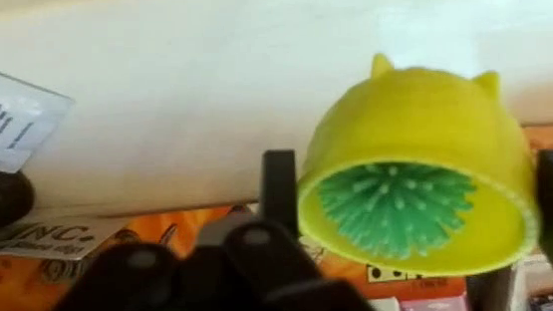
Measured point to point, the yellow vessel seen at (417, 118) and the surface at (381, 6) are 8.8 centimetres apart.
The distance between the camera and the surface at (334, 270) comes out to 31.0 centimetres.
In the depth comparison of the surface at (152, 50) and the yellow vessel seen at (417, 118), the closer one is the yellow vessel seen at (417, 118).
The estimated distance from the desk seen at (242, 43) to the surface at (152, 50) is 3.1 centimetres.
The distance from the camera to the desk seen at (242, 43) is 24.3 centimetres.
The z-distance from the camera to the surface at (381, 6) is 22.7 centimetres.
